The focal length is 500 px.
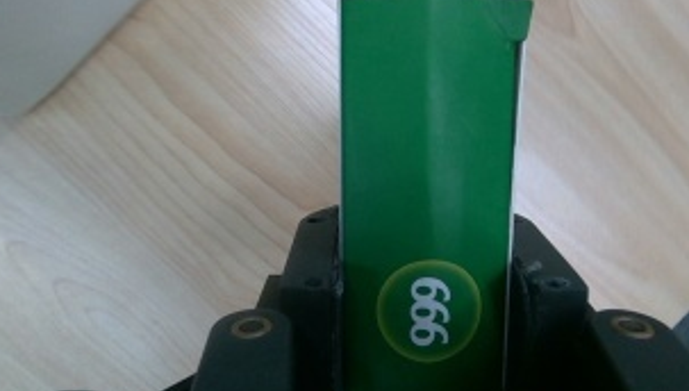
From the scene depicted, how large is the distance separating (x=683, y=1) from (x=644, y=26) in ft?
0.085

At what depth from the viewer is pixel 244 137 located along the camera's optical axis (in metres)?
0.261

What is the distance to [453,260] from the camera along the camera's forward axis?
0.080 meters

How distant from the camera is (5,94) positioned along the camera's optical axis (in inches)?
8.63

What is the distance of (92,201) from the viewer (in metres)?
0.260

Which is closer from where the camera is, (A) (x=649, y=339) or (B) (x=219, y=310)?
(A) (x=649, y=339)

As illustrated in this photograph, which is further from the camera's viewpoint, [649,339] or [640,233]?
[640,233]

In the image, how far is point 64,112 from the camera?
0.256 m

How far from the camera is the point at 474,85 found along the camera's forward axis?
0.078 metres

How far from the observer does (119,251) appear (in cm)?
26.2

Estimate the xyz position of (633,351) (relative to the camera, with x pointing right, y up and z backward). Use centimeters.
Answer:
(4.0, -2.1, -6.4)

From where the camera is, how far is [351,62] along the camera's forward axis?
80 mm

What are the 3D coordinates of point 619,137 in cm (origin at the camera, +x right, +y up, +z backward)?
(15.5, 3.3, -27.0)

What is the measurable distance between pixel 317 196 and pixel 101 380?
0.503 ft

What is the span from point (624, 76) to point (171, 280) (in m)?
0.270

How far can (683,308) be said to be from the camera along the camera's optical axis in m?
0.279

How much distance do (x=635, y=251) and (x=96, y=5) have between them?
0.991 feet

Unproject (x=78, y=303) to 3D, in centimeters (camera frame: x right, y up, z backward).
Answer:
(-14.0, -5.7, -26.3)

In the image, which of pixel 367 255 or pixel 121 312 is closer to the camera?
pixel 367 255

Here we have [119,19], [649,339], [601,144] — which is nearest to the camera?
[649,339]

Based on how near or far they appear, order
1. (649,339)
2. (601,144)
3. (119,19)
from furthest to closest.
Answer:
1. (601,144)
2. (119,19)
3. (649,339)

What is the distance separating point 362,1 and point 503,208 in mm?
40

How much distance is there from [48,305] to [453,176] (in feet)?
0.850
